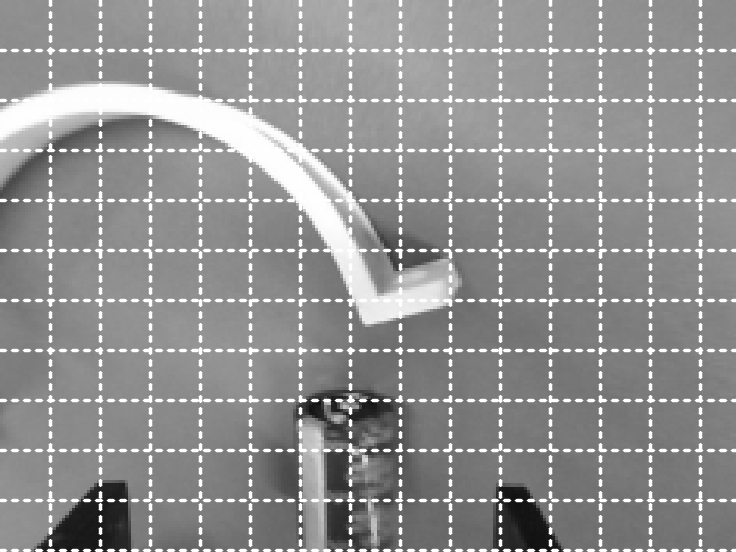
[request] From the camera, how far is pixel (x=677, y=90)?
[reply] Pixel (x=677, y=90) lies at roughly 0.171 meters from the camera.
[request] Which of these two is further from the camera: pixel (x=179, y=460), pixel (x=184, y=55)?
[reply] From the camera's viewpoint, the farther of pixel (x=179, y=460) and pixel (x=184, y=55) is pixel (x=179, y=460).
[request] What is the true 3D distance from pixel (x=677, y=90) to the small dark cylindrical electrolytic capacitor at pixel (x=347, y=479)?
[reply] The straight-line distance between pixel (x=677, y=90) and the small dark cylindrical electrolytic capacitor at pixel (x=347, y=479) is 0.142 meters.
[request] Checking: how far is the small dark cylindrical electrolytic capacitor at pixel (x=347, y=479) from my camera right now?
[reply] The range from the camera to the small dark cylindrical electrolytic capacitor at pixel (x=347, y=479) is 0.178 meters.
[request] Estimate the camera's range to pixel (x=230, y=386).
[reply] Looking through the camera, pixel (x=230, y=386) is about 0.206 meters away.
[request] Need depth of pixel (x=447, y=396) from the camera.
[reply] The distance from the camera to pixel (x=447, y=396) is 0.198 meters.
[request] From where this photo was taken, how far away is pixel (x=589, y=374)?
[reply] Pixel (x=589, y=374) lies at roughly 0.191 meters from the camera.
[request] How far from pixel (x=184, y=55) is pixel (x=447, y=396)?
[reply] The segment joining pixel (x=447, y=396) and pixel (x=184, y=55) has a length of 0.133 meters.
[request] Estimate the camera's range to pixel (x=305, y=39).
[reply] Relative to the camera, pixel (x=305, y=39) sits at a depth of 0.179 meters.
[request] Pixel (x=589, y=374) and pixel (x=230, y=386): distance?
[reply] The 3D distance between pixel (x=589, y=374) and pixel (x=230, y=386) comes to 0.115 meters.
